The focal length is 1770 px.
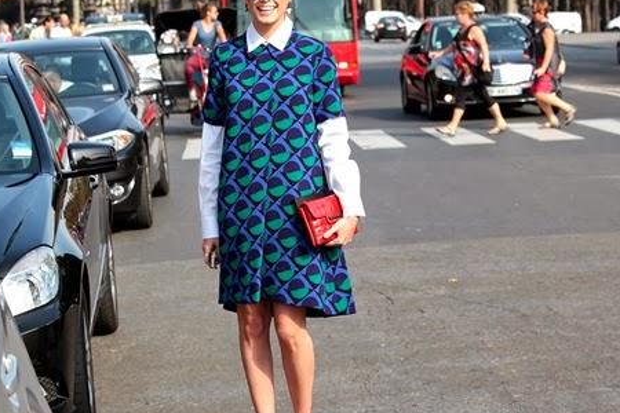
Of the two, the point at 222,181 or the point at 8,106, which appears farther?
the point at 8,106

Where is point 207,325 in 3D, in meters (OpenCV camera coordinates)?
(-0.55, 0.64, 9.53)

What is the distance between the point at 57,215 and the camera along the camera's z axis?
7.09 metres

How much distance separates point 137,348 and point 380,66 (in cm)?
4540

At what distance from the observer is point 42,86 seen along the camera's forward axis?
29.8ft

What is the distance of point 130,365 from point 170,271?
324cm

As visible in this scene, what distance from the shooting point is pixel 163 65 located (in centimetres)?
2861

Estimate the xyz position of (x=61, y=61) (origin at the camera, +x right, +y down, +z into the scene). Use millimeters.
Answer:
(-2139, -1250, 15224)

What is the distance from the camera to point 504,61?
25571 millimetres

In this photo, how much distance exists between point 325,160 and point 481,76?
17367 mm

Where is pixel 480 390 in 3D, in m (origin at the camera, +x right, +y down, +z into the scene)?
(0.73, 0.79, 7.61)

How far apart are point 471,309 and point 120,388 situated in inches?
98.0

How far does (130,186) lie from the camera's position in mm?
13541

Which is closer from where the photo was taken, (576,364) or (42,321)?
(42,321)

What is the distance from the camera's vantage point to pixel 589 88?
34350mm

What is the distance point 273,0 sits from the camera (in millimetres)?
5919

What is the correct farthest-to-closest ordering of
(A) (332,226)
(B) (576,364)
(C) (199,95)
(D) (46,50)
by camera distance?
(C) (199,95)
(D) (46,50)
(B) (576,364)
(A) (332,226)

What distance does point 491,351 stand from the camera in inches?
334

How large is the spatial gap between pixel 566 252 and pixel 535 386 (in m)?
4.26

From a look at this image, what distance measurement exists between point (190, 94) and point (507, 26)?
5.15 m

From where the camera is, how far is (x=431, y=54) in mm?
27155

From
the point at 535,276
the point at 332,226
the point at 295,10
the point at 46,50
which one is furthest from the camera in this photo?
the point at 295,10

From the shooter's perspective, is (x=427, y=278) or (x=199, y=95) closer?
(x=427, y=278)
